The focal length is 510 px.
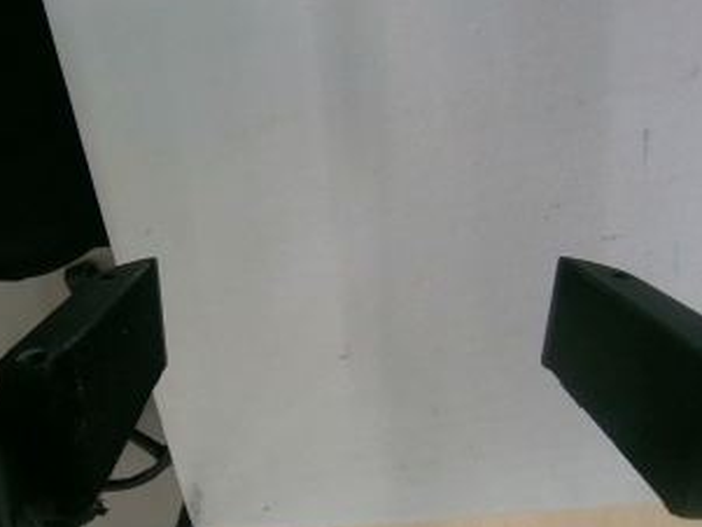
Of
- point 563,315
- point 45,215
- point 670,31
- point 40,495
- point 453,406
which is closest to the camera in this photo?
point 40,495

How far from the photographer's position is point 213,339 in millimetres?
241

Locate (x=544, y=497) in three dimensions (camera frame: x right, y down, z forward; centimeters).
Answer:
(9.8, 12.0, 26.8)

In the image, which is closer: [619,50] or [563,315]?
[563,315]

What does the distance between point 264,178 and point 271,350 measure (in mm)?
83

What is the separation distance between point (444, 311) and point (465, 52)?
0.111 metres

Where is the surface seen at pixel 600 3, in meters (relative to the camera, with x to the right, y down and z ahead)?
(0.096, -0.101, 0.203)

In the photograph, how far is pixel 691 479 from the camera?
74 millimetres

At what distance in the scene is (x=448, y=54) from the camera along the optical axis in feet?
0.678

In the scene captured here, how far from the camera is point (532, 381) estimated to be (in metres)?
0.249

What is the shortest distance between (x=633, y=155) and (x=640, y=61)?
0.120ft

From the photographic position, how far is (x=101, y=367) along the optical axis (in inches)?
2.86

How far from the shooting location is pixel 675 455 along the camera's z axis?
7.6 cm

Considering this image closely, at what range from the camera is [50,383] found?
0.061m

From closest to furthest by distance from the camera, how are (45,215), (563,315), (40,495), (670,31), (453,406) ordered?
(40,495)
(563,315)
(670,31)
(453,406)
(45,215)

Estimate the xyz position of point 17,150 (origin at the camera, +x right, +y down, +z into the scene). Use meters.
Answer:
(-0.209, -0.071, 0.299)

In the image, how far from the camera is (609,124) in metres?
0.216

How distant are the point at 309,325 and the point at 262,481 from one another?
0.306 ft

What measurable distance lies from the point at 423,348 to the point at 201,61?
0.529ft

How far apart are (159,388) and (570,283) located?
211mm

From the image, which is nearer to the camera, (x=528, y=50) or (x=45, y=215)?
(x=528, y=50)

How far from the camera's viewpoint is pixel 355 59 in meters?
0.206

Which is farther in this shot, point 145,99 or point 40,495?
point 145,99
